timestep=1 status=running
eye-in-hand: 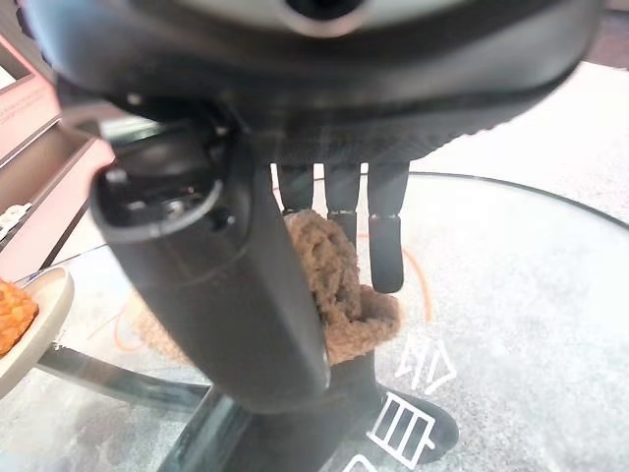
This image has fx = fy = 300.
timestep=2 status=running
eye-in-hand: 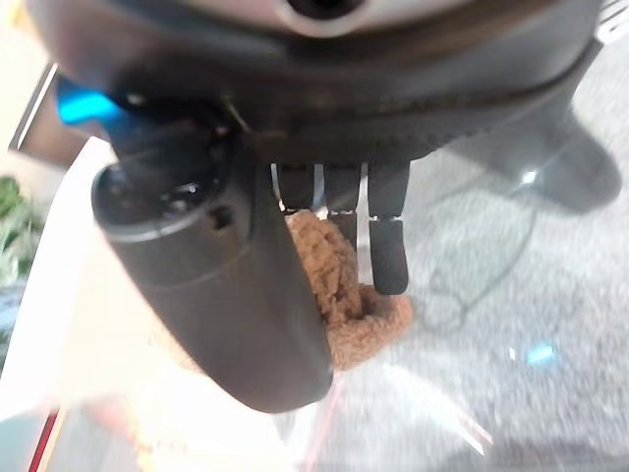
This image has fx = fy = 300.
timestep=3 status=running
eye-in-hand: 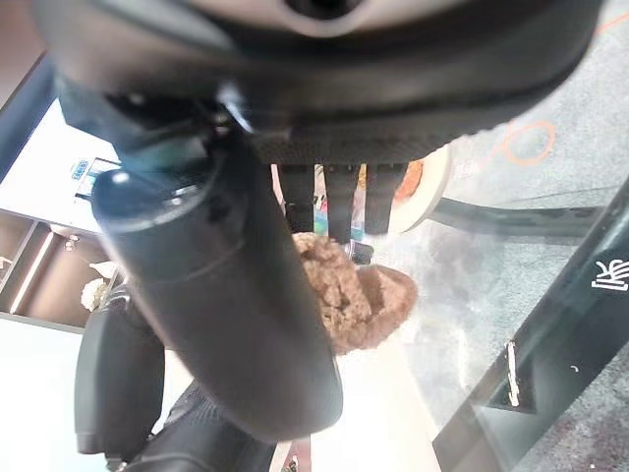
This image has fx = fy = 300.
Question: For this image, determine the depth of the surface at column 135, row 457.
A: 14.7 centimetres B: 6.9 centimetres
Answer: A

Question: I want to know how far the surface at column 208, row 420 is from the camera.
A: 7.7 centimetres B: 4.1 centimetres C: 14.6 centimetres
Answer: C

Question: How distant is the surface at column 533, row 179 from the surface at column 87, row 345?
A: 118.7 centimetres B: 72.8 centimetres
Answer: B

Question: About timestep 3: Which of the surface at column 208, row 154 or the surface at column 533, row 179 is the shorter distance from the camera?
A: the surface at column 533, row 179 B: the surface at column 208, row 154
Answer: B

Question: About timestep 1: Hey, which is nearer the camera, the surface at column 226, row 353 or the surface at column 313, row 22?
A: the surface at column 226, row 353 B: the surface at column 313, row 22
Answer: B

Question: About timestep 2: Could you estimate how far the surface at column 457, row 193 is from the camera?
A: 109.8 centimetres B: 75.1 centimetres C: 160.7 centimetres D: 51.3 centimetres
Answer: D

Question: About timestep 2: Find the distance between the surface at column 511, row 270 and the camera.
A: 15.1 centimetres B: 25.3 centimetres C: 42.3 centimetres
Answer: C

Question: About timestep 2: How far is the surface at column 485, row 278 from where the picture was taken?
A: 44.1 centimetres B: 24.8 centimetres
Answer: A

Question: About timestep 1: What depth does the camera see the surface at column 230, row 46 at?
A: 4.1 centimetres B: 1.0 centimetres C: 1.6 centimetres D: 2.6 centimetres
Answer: A

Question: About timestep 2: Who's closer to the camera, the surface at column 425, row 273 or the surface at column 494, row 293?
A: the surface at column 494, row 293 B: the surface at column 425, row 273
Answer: A

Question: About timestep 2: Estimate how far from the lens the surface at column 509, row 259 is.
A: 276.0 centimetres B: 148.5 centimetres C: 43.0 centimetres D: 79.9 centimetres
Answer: C

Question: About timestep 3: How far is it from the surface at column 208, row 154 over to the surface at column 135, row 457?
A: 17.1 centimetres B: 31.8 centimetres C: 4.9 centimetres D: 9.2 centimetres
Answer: A

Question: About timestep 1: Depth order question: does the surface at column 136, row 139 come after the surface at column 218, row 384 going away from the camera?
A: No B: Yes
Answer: A

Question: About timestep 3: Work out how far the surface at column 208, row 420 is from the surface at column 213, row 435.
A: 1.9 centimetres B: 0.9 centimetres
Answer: B

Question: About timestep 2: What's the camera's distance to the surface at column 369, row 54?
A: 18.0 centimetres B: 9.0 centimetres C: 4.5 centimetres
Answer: C

